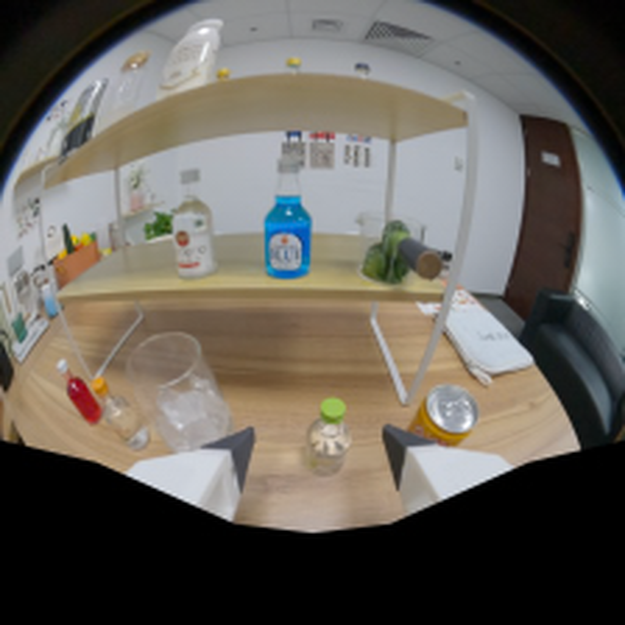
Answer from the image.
Which is the closer of the two, the spot at column 400, row 470 or the wooden table at column 280, row 355? Answer in JSON. Answer: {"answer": "spot at column 400, row 470"}
Depth estimate for the green cap at column 333, row 408, please. In m, please. Round it. Answer in JSON. Answer: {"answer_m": 0.16}
How far is the blue bottle at column 288, row 230 from where the picture was taken in m? Round it. Answer in JSON. Answer: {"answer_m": 0.18}
Camera-to-red label at column 193, row 238 range in m? Round it. Answer in JSON. Answer: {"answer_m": 0.18}
If you measured straight from the yellow drink can at column 447, row 414 to the blue bottle at column 288, row 230 with a ruler, what would you get in m? Round it. Answer in JSON. Answer: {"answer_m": 0.19}
What's the depth to the spot at column 260, row 450 in m? Round it. Answer in JSON. Answer: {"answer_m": 0.22}
camera to the spot at column 316, row 405 distance pls
In m, please. Round it. Answer in JSON. Answer: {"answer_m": 0.28}
How much extra depth does the spot at column 428, row 199 have over the yellow drink can at column 447, row 414 in m? Round it. Answer in JSON. Answer: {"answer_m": 1.64}
